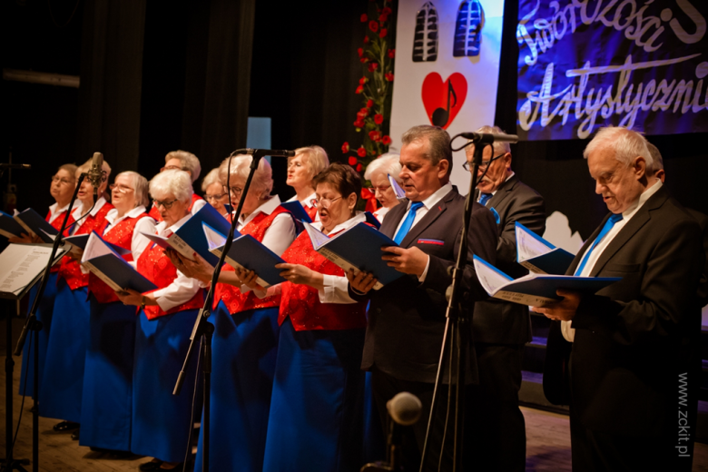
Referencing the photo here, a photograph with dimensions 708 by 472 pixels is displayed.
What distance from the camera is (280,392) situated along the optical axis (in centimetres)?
243

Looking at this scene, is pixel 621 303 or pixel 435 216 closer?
pixel 621 303

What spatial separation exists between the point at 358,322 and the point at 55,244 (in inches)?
51.9

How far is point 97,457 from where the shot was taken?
127 inches

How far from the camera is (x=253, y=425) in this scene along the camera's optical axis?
8.59 feet

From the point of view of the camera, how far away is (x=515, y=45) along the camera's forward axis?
15.1 ft

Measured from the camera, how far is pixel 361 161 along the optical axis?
5230mm

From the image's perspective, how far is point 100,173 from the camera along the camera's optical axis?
9.02ft

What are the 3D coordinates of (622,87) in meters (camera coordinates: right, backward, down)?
(1.68, -3.95, -0.93)

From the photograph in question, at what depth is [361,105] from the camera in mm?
5367

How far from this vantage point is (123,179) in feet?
11.9

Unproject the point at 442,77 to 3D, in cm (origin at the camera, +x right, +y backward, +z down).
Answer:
(68, -487, -122)

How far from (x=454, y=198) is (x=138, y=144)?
434 centimetres

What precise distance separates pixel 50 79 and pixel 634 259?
7.97m

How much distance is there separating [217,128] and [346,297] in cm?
344

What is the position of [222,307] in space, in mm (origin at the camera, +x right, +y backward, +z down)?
(-555, -2666, 301)

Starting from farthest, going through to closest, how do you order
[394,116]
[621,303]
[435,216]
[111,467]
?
[394,116] → [111,467] → [435,216] → [621,303]

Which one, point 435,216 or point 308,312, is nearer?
point 435,216

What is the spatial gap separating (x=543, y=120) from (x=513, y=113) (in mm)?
361

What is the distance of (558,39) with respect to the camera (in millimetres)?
4215

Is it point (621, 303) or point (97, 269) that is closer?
point (621, 303)

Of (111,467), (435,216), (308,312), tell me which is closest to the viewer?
(435,216)

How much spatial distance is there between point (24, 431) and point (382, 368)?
8.54 ft
